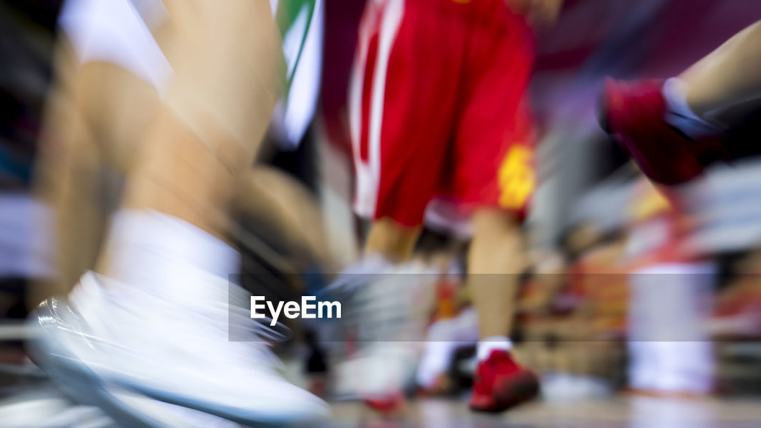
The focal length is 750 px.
how about pixel <455, 21>, is it farther than 0.9 metres from the camera
Yes or no?
=> yes
From this vantage point, how far off is the white sneaker at pixel <169, 354> (meters)?
=> 0.79 metres
does pixel <486, 110> sit further than 3.8 metres away from the lens
Yes or no?
=> no
Tell me whether the red sneaker at pixel <653, 132> is closer to the camera than the white sock at pixel <169, 256>. Yes or no?
=> no
does pixel <401, 317> exceed 0.8 metres in distance from the camera
Yes or no?
=> yes
Based on this photo, what's the distance between the white sneaker at pixel <169, 354> and the red sneaker at pixel <653, 132> (meters)?
=> 1.00 metres
Where along the depth axis is pixel <223, 38>, counting from the camera (meters)?
=> 0.85 metres
